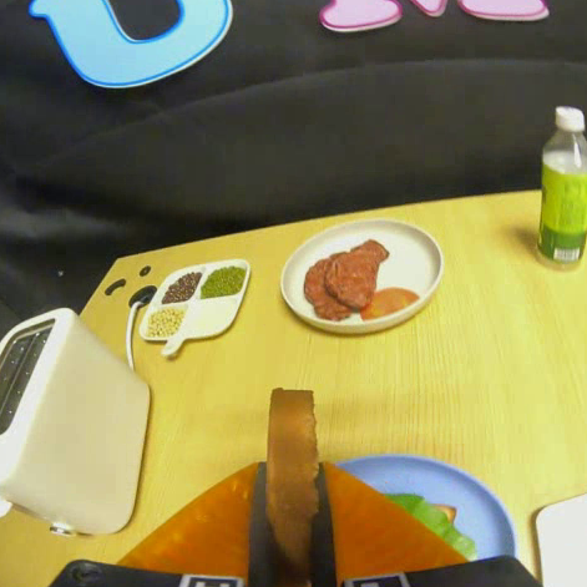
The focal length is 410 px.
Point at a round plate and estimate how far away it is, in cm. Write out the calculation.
Pixel: (410, 271)
Endpoints: (284, 299), (440, 254)
Span in the image = √((440 - 284)² + (299 - 254)²) = 162 px
Actual span ≈ 20.0 cm
Distance from the camera = focal length · actual span / span in the image = 410 · 20.0 / 162 = 50.6 cm
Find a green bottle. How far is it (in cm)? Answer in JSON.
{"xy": [565, 158], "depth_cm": 32.0}
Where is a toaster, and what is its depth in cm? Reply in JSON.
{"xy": [44, 454], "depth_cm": 23.7}
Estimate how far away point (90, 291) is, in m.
0.84
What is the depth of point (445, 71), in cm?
45.2
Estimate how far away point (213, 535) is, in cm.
9.4
